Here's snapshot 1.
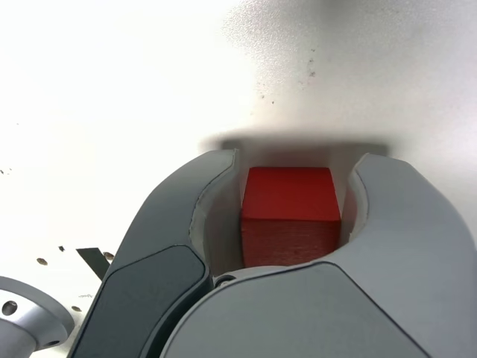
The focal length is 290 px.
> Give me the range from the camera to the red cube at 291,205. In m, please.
0.120 m
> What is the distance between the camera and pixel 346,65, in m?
0.116 m
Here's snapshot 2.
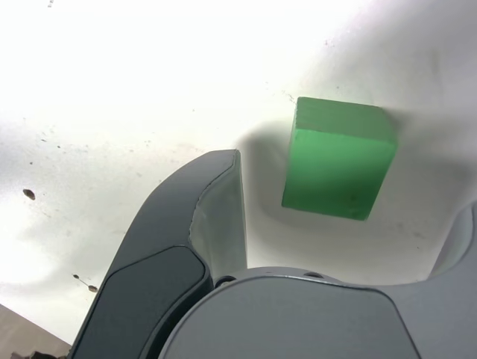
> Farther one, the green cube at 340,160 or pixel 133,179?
pixel 133,179
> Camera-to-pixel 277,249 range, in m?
0.207 m
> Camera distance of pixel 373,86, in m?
0.136 m
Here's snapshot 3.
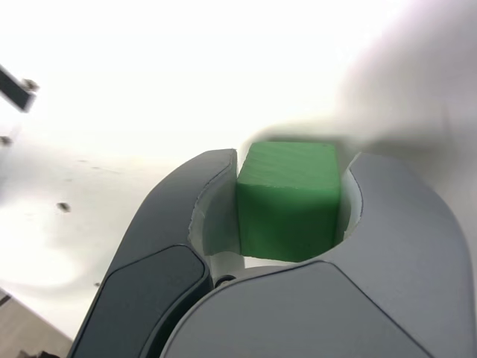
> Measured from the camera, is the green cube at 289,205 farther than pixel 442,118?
no
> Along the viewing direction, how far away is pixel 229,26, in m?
0.143 m
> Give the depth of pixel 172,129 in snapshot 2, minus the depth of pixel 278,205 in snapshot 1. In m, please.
0.050 m
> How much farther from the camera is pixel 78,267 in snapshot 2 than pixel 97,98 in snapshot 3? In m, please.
0.090 m
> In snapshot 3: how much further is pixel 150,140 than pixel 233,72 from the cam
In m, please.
0.036 m
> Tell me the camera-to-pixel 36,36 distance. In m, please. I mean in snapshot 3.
0.174 m
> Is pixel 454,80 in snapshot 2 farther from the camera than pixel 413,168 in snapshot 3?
no
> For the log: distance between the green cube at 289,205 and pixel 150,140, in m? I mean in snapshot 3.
0.118 m
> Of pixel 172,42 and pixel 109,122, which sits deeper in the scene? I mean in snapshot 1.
pixel 109,122
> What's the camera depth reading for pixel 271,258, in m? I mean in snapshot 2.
0.214 m
